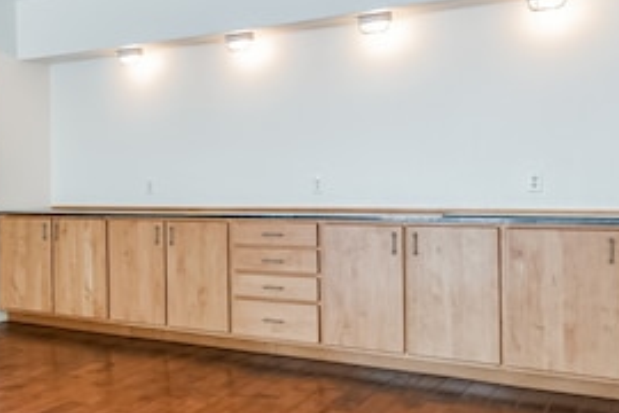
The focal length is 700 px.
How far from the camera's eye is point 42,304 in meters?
5.03

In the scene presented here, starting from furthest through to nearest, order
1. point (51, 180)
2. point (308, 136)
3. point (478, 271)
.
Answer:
1. point (51, 180)
2. point (308, 136)
3. point (478, 271)

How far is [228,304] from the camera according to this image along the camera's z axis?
446 cm

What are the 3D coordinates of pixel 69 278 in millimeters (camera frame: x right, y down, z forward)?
(-1767, 532, 4911)

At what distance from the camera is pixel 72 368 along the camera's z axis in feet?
13.3

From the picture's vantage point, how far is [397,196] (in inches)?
182

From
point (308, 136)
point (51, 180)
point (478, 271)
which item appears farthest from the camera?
point (51, 180)

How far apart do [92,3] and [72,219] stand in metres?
1.68

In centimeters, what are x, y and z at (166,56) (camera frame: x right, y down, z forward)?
(-113, -118, 529)

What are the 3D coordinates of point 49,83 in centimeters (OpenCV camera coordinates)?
(-226, -106, 570)

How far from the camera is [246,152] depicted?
5079mm

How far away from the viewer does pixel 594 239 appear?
3.65 m

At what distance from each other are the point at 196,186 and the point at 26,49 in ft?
5.99

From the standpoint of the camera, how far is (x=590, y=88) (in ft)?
13.7

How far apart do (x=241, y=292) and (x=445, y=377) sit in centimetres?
127

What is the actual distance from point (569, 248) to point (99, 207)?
11.6 feet

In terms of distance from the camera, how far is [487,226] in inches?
151

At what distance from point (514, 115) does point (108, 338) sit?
121 inches

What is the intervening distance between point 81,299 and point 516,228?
2.95m

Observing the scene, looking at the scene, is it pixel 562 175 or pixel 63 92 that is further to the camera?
pixel 63 92

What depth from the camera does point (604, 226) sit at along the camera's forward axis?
3638 mm

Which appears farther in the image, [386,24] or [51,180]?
[51,180]
